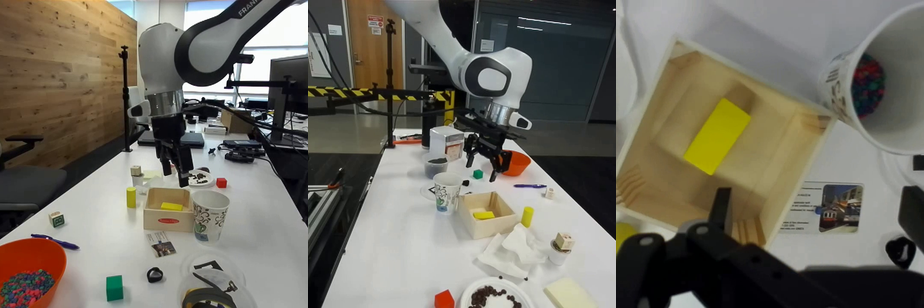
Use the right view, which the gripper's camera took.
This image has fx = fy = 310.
The overall length of the block seen at (x=717, y=137) works out to 6cm.
From the block seen at (x=717, y=137) to the box seen at (x=797, y=171) it is 7cm.
Measured across, the block seen at (x=717, y=137) comes to 3cm.
The distance between the lens and the block seen at (x=717, y=137) is 26cm.
